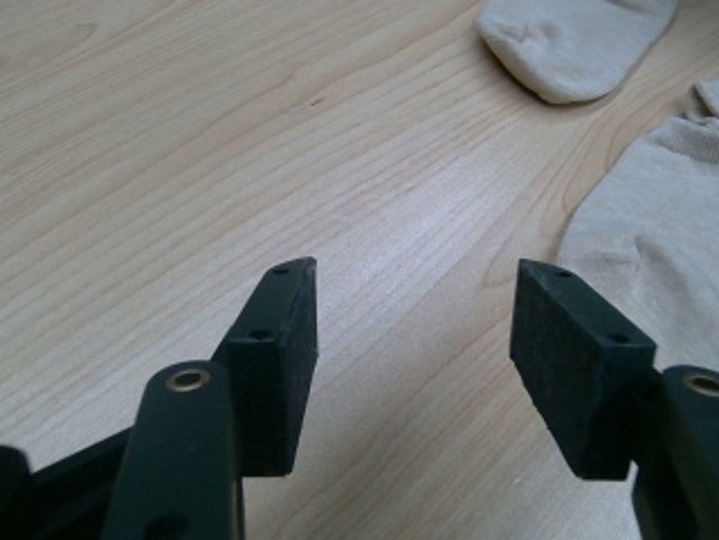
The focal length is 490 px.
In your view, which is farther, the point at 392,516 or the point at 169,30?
the point at 169,30

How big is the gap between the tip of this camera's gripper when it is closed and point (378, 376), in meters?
0.041

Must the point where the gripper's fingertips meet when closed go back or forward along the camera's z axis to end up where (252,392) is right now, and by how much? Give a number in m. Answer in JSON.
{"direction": "back", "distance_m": 0.038}

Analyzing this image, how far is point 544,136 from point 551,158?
1.3 cm

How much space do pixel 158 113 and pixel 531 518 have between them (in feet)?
0.649

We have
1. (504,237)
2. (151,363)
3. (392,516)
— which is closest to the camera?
(392,516)

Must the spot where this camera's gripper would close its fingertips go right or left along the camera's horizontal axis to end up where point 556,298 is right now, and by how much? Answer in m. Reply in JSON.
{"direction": "right", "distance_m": 0.022}

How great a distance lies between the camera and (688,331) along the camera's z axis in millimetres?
152

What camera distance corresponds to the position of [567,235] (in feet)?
0.553

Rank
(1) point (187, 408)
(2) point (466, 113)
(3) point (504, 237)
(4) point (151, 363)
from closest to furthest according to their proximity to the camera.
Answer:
1. (1) point (187, 408)
2. (4) point (151, 363)
3. (3) point (504, 237)
4. (2) point (466, 113)

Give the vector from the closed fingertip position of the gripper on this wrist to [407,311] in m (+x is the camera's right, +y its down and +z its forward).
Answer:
(0.003, 0.007, 0.044)

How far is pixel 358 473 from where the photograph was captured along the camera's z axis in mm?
130

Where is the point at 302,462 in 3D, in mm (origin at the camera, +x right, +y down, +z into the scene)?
(-15, 52, 132)

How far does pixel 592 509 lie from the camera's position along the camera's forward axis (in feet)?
0.412

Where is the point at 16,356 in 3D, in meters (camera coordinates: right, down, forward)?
(-0.103, 0.026, 0.147)

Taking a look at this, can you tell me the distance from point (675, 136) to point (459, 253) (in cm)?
10.4

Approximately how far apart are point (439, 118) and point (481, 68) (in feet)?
0.135

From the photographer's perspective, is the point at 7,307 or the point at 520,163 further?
the point at 520,163

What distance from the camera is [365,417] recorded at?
0.453 feet

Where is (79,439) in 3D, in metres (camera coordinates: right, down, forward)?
(-0.077, 0.047, 0.134)

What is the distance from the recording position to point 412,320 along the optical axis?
154 mm

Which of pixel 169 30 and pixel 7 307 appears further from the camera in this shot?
pixel 169 30

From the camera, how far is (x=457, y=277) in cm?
16.2

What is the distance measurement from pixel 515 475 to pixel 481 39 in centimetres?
19.7

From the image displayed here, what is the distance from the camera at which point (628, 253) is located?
0.537 ft

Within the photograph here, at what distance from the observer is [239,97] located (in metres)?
0.208

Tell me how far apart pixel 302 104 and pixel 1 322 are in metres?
0.135
